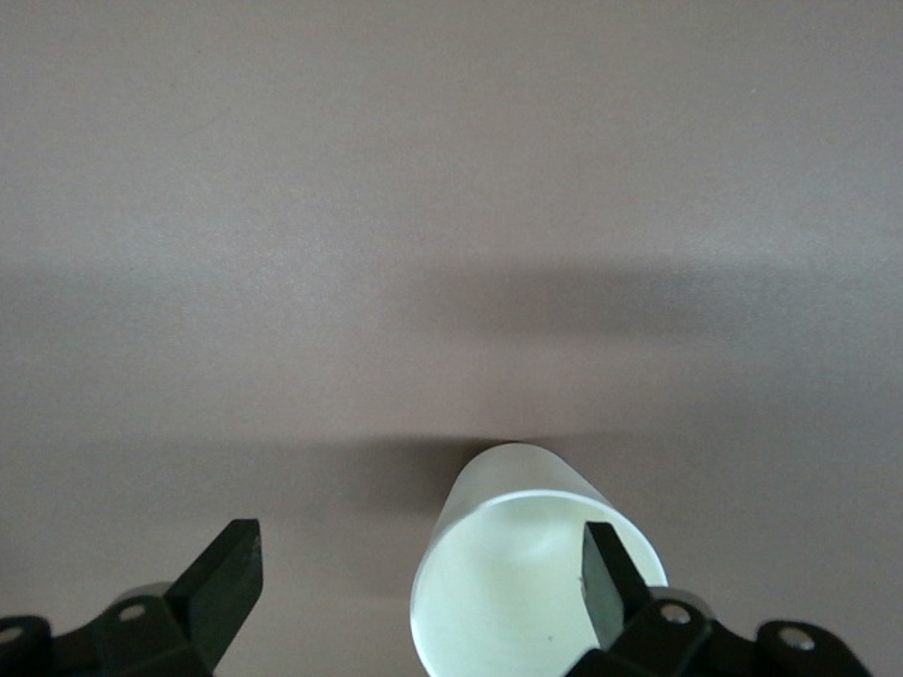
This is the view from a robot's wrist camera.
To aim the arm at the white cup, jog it 0.038 m to the right and 0.048 m down.
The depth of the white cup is 0.203 m.
